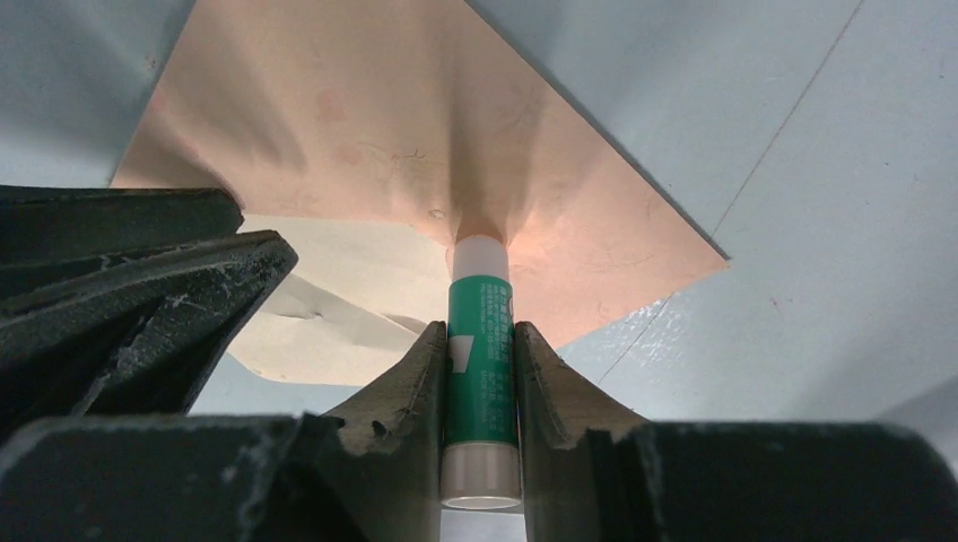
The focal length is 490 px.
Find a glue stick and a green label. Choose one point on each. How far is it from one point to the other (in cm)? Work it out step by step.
Glue stick: at (480, 443), depth ~ 11.4 cm
Green label: at (480, 412), depth ~ 11.8 cm
Gap in the image plane ~ 0.6 cm
Depth gap = 11.8 - 11.4 = 0.4 cm
Total distance = sqrt(gap in the image plane**2 + depth gap**2) = sqrt(0.6**2 + 0.4**2) = 0.7 cm
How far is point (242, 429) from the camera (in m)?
0.034
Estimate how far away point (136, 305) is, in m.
0.100
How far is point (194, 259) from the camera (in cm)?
10.8
